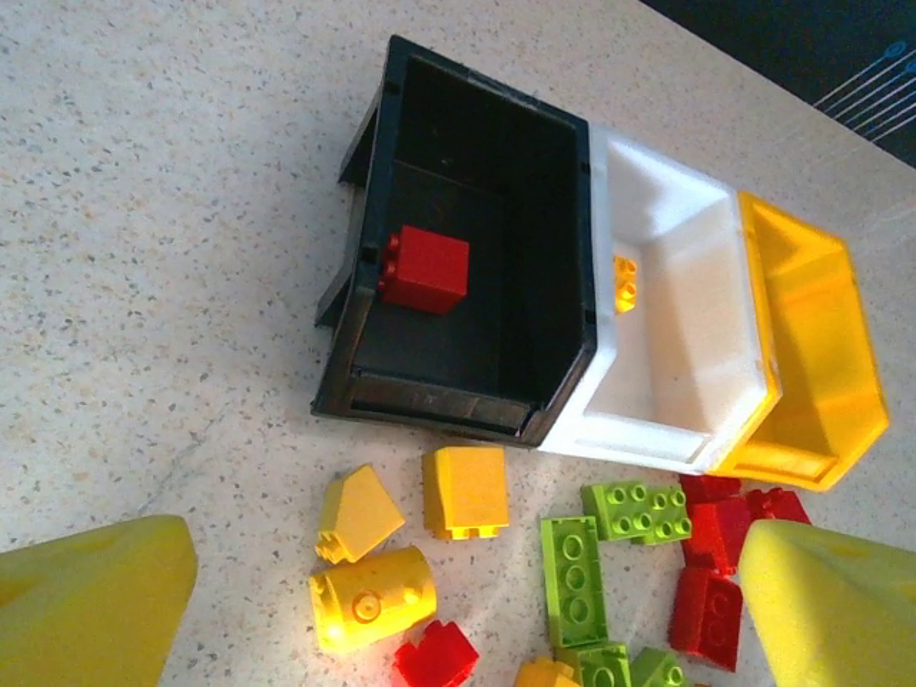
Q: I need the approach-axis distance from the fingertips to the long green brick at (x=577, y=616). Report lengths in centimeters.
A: 13.2
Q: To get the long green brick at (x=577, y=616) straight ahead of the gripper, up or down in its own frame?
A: down
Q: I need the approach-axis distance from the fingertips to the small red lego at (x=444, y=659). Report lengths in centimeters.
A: 8.2
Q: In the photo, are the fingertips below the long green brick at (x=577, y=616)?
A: no
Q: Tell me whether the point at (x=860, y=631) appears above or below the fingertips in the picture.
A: below
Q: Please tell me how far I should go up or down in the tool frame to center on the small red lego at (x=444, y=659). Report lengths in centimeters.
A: down 15.5
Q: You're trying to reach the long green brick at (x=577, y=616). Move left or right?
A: right
